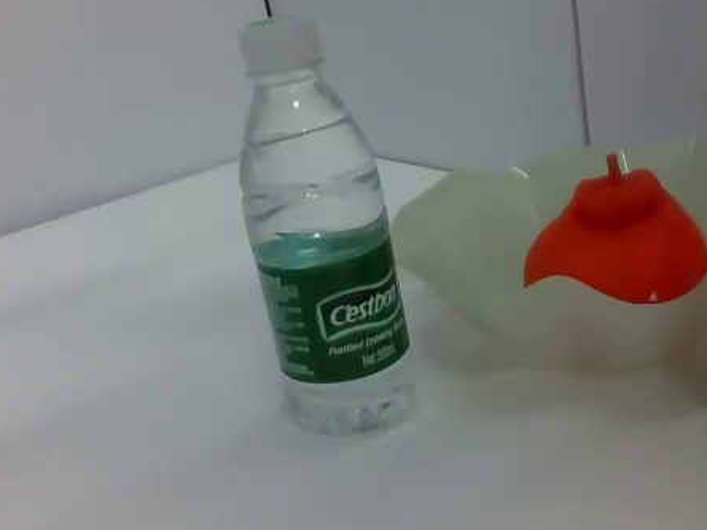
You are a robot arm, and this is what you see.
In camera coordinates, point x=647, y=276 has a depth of 44 cm.
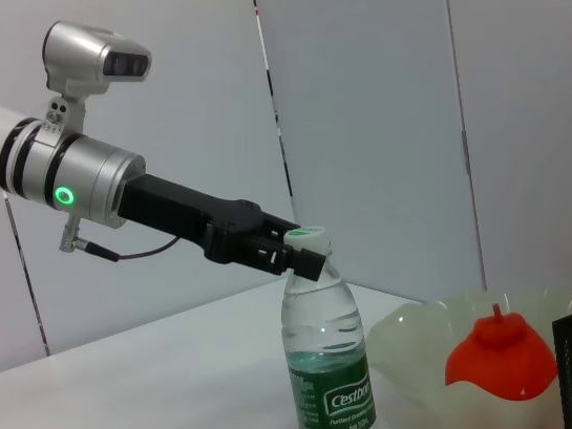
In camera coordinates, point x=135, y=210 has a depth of 45 cm.
